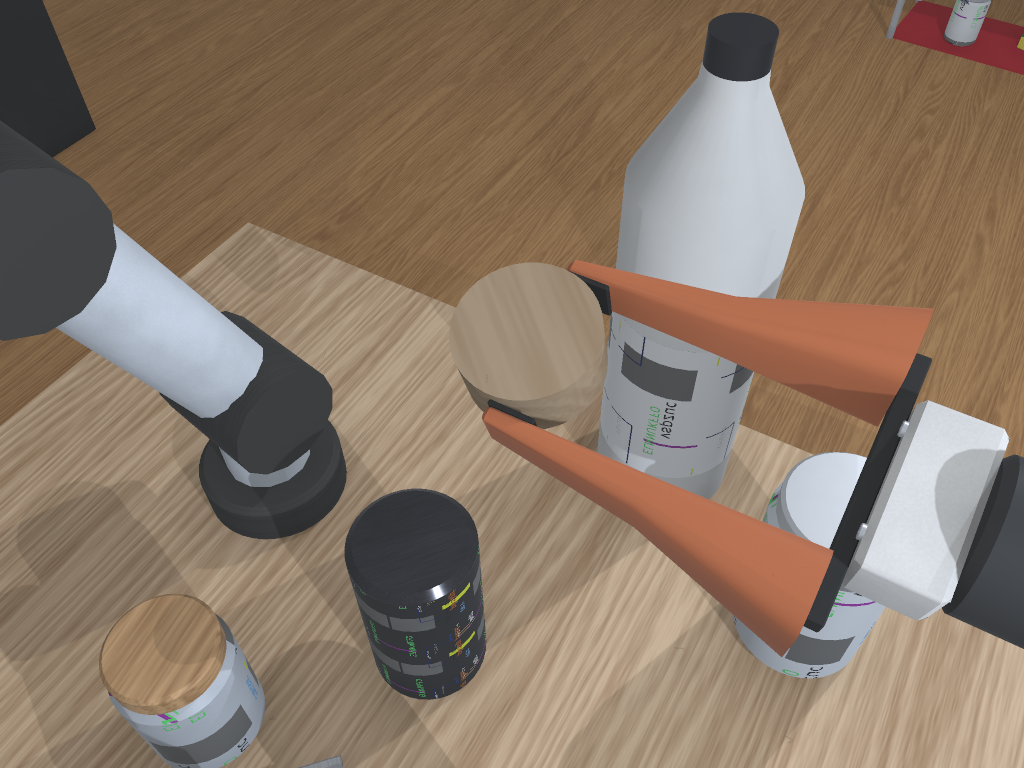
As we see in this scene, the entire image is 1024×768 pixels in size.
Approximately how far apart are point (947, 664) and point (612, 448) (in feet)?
0.757

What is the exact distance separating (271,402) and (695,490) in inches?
10.63

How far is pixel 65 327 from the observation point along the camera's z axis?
1.311 feet

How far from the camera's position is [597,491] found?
269 millimetres

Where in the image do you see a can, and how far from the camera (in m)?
(419, 591), 0.417 m

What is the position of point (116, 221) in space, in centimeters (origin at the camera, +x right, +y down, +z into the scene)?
(-77.7, -31.9, 174.8)

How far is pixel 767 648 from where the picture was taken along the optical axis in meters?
0.500

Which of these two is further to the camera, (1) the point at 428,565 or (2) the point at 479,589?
(2) the point at 479,589

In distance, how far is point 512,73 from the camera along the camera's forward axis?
6.868 feet

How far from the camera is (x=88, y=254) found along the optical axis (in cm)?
34.8

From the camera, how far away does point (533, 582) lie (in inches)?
21.85

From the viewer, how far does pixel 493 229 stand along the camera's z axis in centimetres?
171.8

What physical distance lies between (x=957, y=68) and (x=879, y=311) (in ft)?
7.117

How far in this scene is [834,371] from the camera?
0.271 m

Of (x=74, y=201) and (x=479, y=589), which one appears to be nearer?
(x=74, y=201)

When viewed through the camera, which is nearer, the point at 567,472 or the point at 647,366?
the point at 567,472

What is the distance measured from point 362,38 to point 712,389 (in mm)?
1980

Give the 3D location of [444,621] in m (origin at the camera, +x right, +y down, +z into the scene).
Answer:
(-0.033, 0.117, 0.438)

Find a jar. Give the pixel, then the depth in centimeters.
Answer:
(182, 681), 41.8 centimeters
